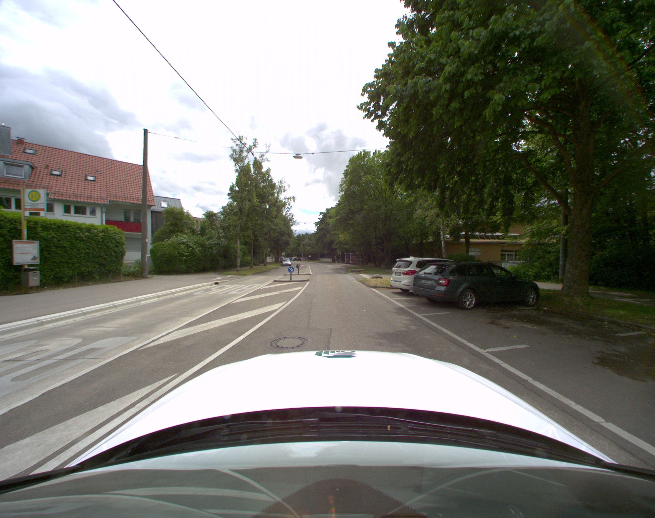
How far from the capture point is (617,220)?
16298 mm

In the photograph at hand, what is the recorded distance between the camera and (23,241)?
9.24m

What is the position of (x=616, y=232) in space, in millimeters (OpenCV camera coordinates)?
(15540, -1340, 13389)

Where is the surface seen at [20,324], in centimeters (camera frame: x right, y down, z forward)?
(-686, 145, 540)

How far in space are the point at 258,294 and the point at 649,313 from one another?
39.5ft

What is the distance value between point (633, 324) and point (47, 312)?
1472cm

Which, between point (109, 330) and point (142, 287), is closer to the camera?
point (109, 330)

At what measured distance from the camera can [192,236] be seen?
897 inches

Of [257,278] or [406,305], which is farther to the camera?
[257,278]

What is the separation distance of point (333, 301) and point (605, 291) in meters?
12.2

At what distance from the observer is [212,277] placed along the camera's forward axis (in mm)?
19211

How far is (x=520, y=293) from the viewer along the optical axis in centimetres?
805

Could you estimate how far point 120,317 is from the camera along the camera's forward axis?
21.9ft

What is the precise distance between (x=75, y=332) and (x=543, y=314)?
1170 centimetres

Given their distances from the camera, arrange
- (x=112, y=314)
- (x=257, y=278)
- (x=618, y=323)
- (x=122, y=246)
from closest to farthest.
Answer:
(x=618, y=323), (x=112, y=314), (x=122, y=246), (x=257, y=278)

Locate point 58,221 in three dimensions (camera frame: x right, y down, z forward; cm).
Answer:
(-1198, -155, 1072)

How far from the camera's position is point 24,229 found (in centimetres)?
932

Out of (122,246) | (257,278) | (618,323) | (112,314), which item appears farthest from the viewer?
(257,278)

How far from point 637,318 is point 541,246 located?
12.0m

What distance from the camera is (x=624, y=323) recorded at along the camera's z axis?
605 cm

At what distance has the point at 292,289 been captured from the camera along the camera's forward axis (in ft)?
39.9

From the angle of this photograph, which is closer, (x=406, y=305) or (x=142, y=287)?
(x=406, y=305)

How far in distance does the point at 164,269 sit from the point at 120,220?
10.5 m
